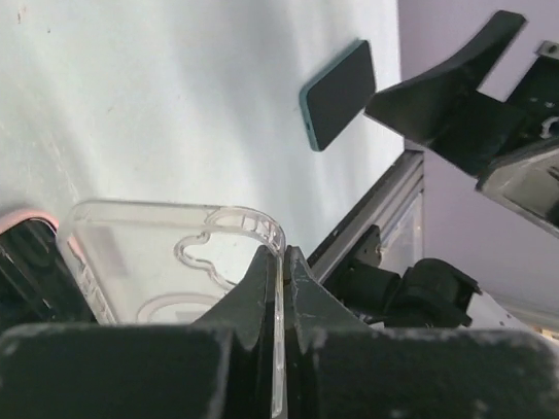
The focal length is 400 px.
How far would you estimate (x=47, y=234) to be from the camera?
211 millimetres

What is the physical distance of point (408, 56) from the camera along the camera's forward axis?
2.047ft

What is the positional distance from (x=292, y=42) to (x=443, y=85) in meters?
0.160

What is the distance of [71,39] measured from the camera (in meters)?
0.213

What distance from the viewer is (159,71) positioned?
25.9 cm

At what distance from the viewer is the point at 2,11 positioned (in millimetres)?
187

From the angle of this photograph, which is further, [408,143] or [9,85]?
[408,143]

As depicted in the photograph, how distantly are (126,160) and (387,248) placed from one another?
480 millimetres

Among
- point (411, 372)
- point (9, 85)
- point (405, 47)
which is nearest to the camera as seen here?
point (411, 372)

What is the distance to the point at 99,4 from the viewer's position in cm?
22.1

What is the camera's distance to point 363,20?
18.29 inches

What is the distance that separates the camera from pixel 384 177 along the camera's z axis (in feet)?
1.979

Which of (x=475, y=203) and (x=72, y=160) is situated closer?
(x=72, y=160)

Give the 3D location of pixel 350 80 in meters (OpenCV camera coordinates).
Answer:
(0.079, -0.143, 0.445)

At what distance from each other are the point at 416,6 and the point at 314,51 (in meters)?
0.285

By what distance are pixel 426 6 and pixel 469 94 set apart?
1.246 ft

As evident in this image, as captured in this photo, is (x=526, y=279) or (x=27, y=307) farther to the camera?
(x=526, y=279)

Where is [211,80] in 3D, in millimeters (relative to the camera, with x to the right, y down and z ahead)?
(-50, -95, 295)

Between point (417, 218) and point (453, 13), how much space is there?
1.146 ft

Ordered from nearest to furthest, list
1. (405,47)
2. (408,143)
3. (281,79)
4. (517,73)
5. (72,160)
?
(72,160), (281,79), (517,73), (405,47), (408,143)

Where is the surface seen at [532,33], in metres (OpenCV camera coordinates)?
(0.336, -0.233, 0.522)

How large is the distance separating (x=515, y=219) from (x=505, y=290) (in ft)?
0.544

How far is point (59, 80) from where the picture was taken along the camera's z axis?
21.2 cm
